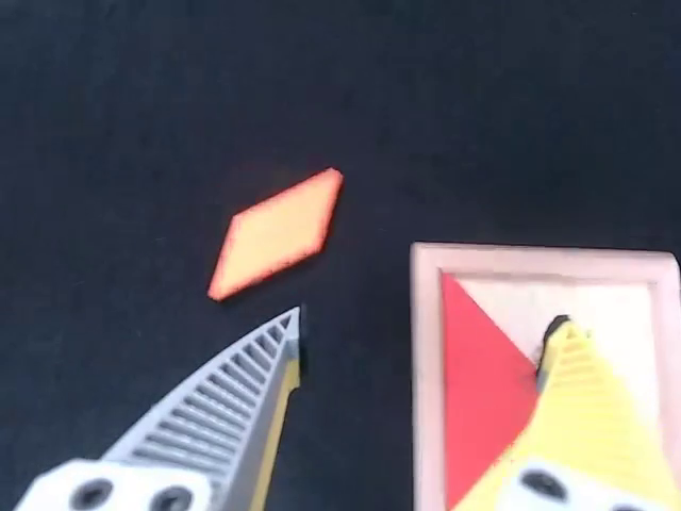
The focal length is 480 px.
<question>How much distance separates the camera from point (214, 151)?
A) 0.216 metres B) 0.332 metres</question>
<answer>A) 0.216 metres</answer>
<question>How much distance separates the camera from point (221, 283)?
A) 0.074 metres B) 0.104 metres C) 0.146 metres D) 0.204 metres</question>
<answer>D) 0.204 metres</answer>
<question>How much distance separates the camera from the orange parallelogram near (277, 232)?
A) 0.210 metres B) 0.335 metres C) 0.082 metres D) 0.131 metres</question>
<answer>A) 0.210 metres</answer>
<question>How much distance separates the camera from the tray near (425, 372)?
A) 0.098 metres B) 0.203 metres</question>
<answer>B) 0.203 metres</answer>
<question>How much distance separates the camera from point (471, 127)?
A) 0.126 metres B) 0.228 metres</question>
<answer>B) 0.228 metres</answer>
<question>How much distance separates the camera from point (430, 238)?
A) 0.217 metres B) 0.127 metres C) 0.074 metres D) 0.371 metres</question>
<answer>A) 0.217 metres</answer>
<question>How far off is point (38, 366) from whoever took this picture?
A) 0.674 metres B) 0.362 metres C) 0.194 metres D) 1.256 metres</question>
<answer>C) 0.194 metres</answer>
<question>Camera distance of point (518, 82)?
A) 0.813 metres B) 1.513 metres C) 0.437 metres D) 0.235 metres</question>
<answer>D) 0.235 metres</answer>
